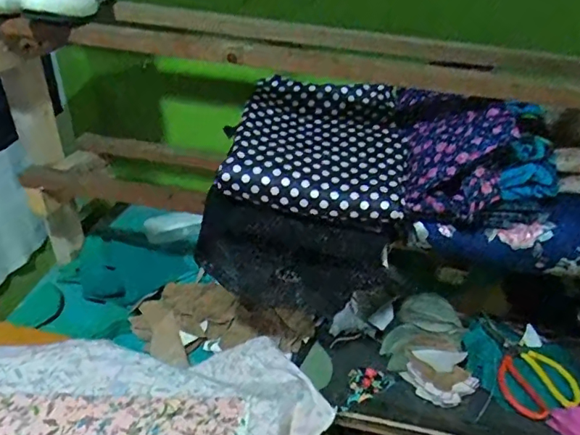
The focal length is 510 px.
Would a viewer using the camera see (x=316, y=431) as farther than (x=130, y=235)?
No

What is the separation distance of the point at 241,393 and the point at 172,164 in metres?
0.448

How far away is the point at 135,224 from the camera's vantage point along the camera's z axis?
1110mm

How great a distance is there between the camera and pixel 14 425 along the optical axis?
0.619 m

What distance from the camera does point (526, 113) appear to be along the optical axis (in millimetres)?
676

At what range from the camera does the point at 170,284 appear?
3.125ft

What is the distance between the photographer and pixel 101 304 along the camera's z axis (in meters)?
0.909

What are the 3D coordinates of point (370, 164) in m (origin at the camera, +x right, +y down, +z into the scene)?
(0.105, -0.070, 0.664)

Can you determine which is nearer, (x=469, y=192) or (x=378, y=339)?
(x=469, y=192)

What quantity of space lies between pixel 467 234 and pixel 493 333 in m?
0.293

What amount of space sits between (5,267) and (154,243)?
0.283m

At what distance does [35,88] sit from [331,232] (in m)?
0.540

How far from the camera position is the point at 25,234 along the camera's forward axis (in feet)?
3.221

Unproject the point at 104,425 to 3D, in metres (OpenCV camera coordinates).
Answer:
(-0.228, 0.255, 0.624)

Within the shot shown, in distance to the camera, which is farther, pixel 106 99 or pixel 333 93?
pixel 106 99

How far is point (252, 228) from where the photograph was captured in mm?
669

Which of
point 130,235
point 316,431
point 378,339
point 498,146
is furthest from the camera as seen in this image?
point 130,235

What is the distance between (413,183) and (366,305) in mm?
322

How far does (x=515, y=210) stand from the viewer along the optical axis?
64.1 cm

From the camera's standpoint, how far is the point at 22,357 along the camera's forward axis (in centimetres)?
70.5

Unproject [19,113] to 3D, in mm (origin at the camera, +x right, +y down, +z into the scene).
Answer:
(-437, -168, 823)

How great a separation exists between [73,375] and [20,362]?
0.082m

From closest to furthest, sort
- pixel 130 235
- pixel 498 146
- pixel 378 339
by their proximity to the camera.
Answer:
1. pixel 498 146
2. pixel 378 339
3. pixel 130 235
